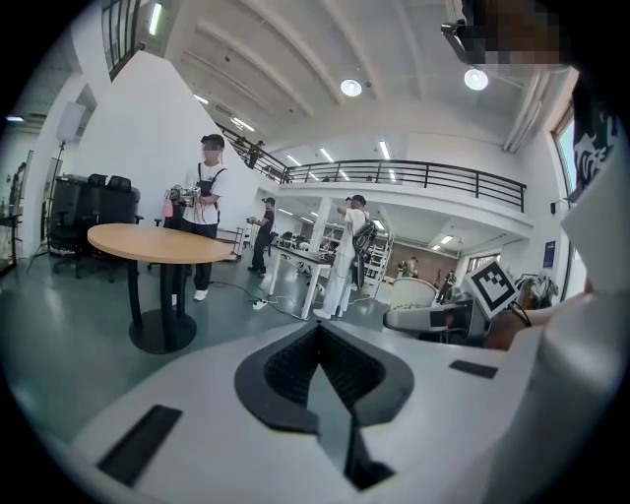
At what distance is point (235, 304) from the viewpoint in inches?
60.27

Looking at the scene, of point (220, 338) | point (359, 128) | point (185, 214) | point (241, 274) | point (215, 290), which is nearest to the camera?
point (220, 338)

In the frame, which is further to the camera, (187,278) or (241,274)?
(241,274)

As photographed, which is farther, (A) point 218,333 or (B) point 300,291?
(B) point 300,291

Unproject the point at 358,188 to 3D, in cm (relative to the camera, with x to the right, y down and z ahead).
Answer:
(102.0, -152.3, 340.8)

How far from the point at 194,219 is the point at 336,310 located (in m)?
1.963

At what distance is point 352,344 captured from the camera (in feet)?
0.255

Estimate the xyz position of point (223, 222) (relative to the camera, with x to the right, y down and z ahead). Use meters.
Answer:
(-1.966, -0.591, 2.829)

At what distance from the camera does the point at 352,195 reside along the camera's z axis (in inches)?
142.60

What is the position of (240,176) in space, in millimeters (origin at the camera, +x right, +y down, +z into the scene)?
(-1691, -1648, 2897)

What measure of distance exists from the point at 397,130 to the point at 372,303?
5.023 metres

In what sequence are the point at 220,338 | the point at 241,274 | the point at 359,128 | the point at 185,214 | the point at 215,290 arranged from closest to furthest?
the point at 220,338 < the point at 185,214 < the point at 215,290 < the point at 241,274 < the point at 359,128

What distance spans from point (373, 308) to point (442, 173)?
3.404 meters

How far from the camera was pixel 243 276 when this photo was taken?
2471 mm

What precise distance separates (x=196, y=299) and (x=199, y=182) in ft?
3.989

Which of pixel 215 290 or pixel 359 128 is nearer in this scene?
pixel 215 290

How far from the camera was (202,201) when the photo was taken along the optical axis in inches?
45.57

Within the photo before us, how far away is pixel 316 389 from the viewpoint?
78.2 cm

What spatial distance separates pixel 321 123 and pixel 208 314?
21.323 ft

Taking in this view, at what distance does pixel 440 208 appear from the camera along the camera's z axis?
252.1cm

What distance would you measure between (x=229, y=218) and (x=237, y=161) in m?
1.252

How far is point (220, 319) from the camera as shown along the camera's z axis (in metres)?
1.187

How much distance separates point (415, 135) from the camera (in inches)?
121.44
